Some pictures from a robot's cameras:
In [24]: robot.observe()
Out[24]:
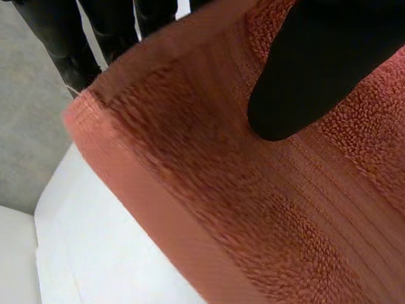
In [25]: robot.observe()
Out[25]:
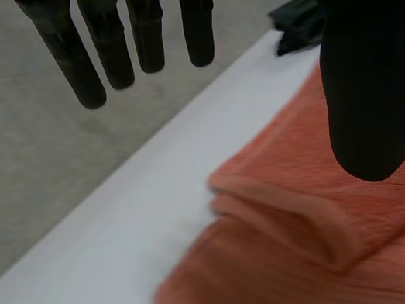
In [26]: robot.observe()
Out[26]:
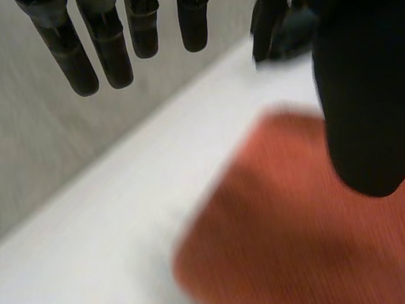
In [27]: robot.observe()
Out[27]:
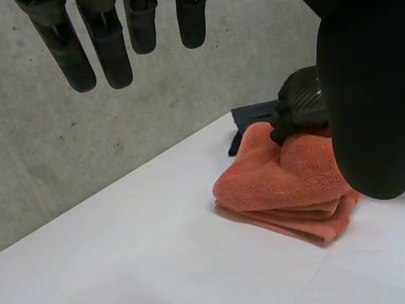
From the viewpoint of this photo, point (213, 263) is 37 centimeters away.
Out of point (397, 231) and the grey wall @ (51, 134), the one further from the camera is the grey wall @ (51, 134).
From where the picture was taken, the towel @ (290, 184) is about 36 centimeters away.
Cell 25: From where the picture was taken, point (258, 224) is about 23 centimeters away.
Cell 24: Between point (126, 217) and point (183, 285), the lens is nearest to point (183, 285).
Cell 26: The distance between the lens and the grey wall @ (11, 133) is 58 centimeters.
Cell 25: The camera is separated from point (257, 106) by 44 centimeters.
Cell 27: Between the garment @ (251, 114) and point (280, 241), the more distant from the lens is the garment @ (251, 114).
